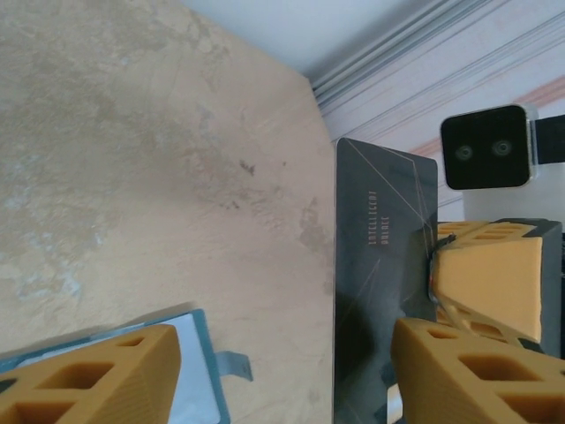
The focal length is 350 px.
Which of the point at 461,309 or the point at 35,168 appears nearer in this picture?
the point at 461,309

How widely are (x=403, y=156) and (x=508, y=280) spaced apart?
5.4 centimetres

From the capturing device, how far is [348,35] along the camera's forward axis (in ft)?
2.603

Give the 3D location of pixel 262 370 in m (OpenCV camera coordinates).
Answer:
(-0.018, 0.174, 0.371)

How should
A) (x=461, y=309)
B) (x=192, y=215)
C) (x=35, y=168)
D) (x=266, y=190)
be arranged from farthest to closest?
(x=266, y=190)
(x=192, y=215)
(x=35, y=168)
(x=461, y=309)

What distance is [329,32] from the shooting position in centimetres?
76.5

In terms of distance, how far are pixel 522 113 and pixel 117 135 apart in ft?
1.083

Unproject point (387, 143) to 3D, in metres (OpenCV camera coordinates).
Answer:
(0.243, -0.147, 0.766)

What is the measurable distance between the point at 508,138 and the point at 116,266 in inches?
11.54

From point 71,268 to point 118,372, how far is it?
23.5 cm

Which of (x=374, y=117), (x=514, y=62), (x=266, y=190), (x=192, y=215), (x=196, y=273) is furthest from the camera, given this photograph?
(x=374, y=117)

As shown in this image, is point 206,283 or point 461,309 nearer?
point 461,309

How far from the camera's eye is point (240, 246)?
418 mm

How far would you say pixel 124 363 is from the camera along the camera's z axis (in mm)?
69

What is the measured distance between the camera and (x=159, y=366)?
0.270 ft

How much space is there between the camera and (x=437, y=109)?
0.708 metres

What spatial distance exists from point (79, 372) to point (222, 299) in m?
0.300

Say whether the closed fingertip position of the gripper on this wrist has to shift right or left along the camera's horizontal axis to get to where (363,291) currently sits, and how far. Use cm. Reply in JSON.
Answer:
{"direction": "right", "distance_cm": 2.1}

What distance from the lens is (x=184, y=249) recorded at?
35.2 cm

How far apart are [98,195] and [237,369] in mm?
204

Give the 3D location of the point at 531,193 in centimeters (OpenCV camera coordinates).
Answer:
(12.6, -0.8, 17.1)

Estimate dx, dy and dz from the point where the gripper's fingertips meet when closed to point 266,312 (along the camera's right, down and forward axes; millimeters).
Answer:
(-16, 88, 315)

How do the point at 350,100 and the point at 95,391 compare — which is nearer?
the point at 95,391

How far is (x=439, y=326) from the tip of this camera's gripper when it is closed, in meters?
0.040

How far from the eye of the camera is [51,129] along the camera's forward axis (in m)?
0.291

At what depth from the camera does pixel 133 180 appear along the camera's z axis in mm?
336

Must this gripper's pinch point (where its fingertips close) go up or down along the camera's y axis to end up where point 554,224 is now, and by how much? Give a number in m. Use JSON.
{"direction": "up", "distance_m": 0.028}
